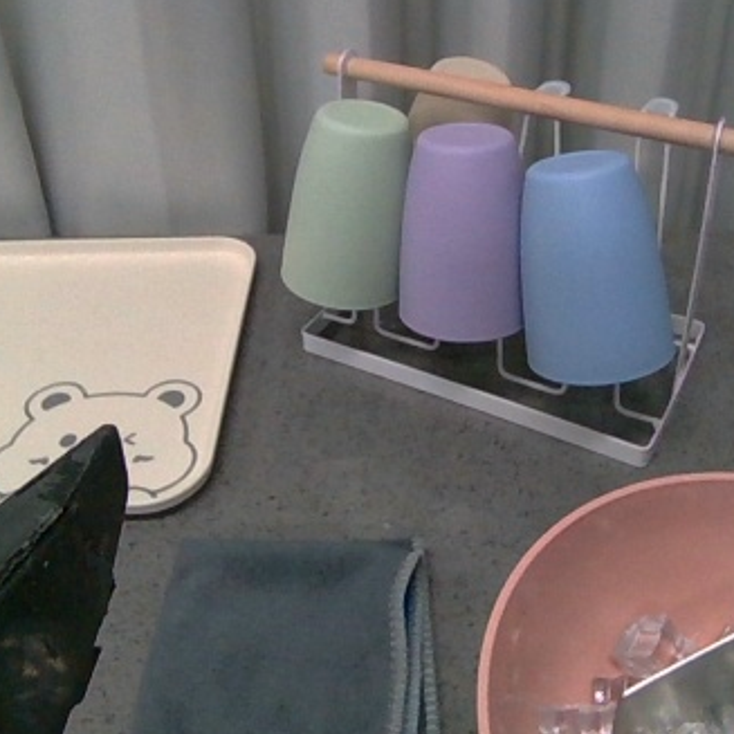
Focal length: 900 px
(1) Are your fingers closer to the grey cloth at x=292, y=658 or the cup rack at x=620, y=418? Reply in plain English.
Solution: In the comparison of the grey cloth at x=292, y=658 and the cup rack at x=620, y=418, the gripper's nearest is the grey cloth.
(2) what in-plane offset gets the end effector aligned with the pink bowl at x=717, y=551 in the wrist cam view
No need to be exact. Reply in plain English.
Solution: The horizontal and vertical correction to target the pink bowl at x=717, y=551 is 12 cm to the right and 21 cm down.
(3) How far ahead along the tool axis is the pink bowl at x=717, y=551 from the TCP? No need to be exact. Reply in plain English.
Solution: Along the tool axis, the pink bowl at x=717, y=551 sits beyond the tool tip by 17 cm.
